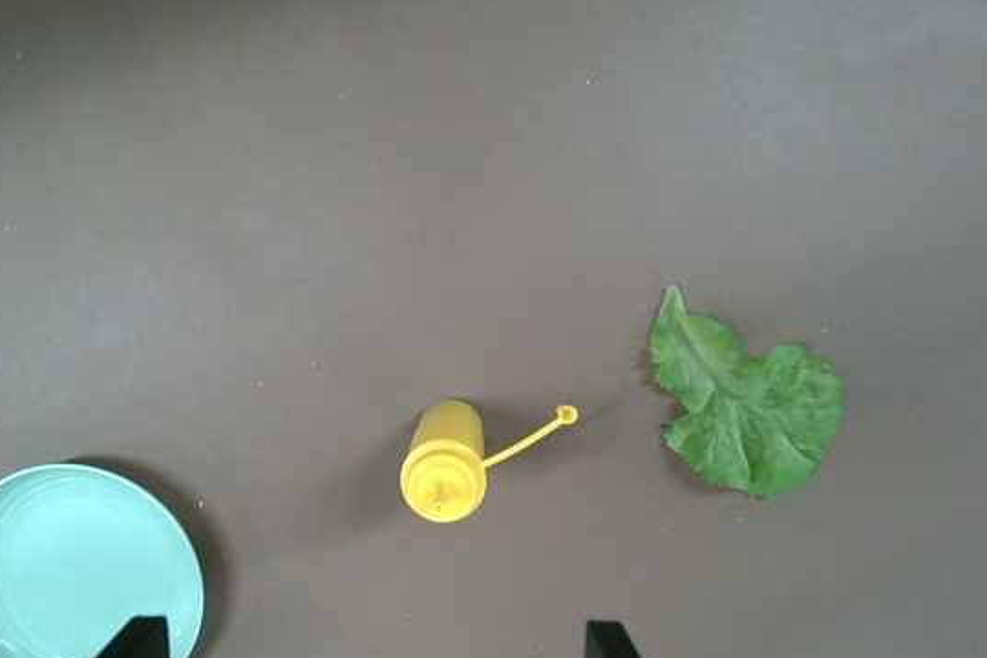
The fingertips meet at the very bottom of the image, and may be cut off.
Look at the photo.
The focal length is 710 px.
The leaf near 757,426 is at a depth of 507 millimetres.
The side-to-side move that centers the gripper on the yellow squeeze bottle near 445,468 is 21 millimetres right.
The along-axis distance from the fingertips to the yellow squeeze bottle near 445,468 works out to 214 millimetres.
